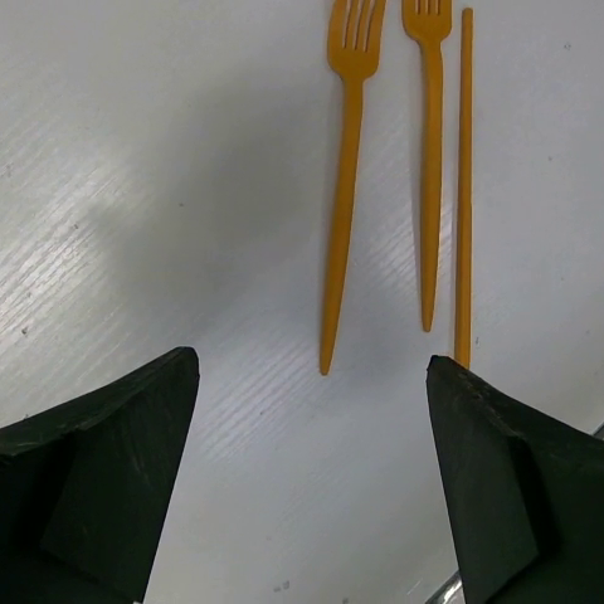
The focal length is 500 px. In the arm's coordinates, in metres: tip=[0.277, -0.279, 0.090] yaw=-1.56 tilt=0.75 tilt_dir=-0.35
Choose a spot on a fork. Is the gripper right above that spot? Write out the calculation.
Fork: pixel (356, 22)
Going straight down, the gripper lands at: (263, 313)
Gap right in the image ≈ 0.039 m
Gap up in the image ≈ 0.122 m
Image right, in the arm's axes = (cos(yaw), sin(yaw)) = (cos(-1.56), sin(-1.56)) = (0.011, -1.000)
Image up, in the arm's axes = (-sin(yaw), cos(yaw)) = (1.000, 0.011)
Move = gap right * image right + gap up * image up = 0.039 * (0.011, -1.000) + 0.122 * (1.000, 0.011) = (0.122, -0.038) m
Goal = tip + move = (0.277, -0.279) + (0.122, -0.038) = (0.399, -0.317) m
Length of the move = sqrt(0.122^2 + (-0.038)^2) = 0.128 m
Lined up (within 0.02 m)? 0.128 >= 0.02, so no
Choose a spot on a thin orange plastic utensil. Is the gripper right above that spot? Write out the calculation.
Thin orange plastic utensil: pixel (468, 38)
Going straight down, the gripper lands at: (263, 313)
Gap right in the image ≈ 0.092 m
Gap up in the image ≈ 0.121 m
Image right, in the arm's axes = (cos(yaw), sin(yaw)) = (cos(-1.56), sin(-1.56)) = (0.011, -1.000)
Image up, in the arm's axes = (-sin(yaw), cos(yaw)) = (1.000, 0.011)
Move = gap right * image right + gap up * image up = 0.092 * (0.011, -1.000) + 0.121 * (1.000, 0.011) = (0.122, -0.091) m
Goal = tip + move = (0.277, -0.279) + (0.122, -0.091) = (0.399, -0.370) m
Length of the move = sqrt(0.122^2 + (-0.091)^2) = 0.152 m
Lined up (within 0.02 m)? 0.152 >= 0.02, so no
